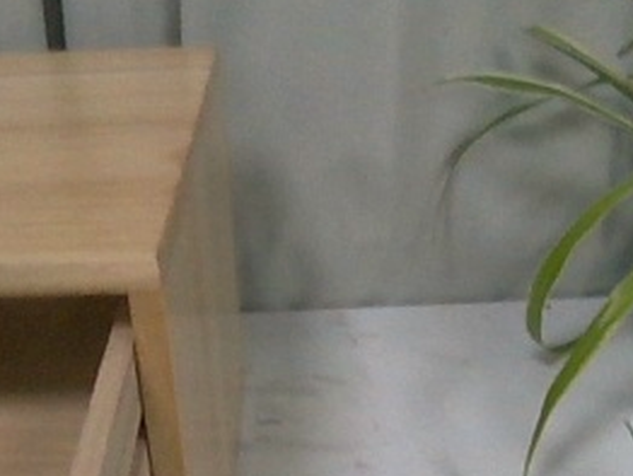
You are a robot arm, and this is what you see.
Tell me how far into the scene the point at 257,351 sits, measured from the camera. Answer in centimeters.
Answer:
The depth is 65.2 centimeters.
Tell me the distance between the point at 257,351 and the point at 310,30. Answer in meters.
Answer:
~0.214 meters
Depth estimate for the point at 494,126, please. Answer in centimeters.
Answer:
Its depth is about 62.1 centimeters.
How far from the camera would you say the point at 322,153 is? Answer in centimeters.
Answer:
Looks like 63.6 centimeters.
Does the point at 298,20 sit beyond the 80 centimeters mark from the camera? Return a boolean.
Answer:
false
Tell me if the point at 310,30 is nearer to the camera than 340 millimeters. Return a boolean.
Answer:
false
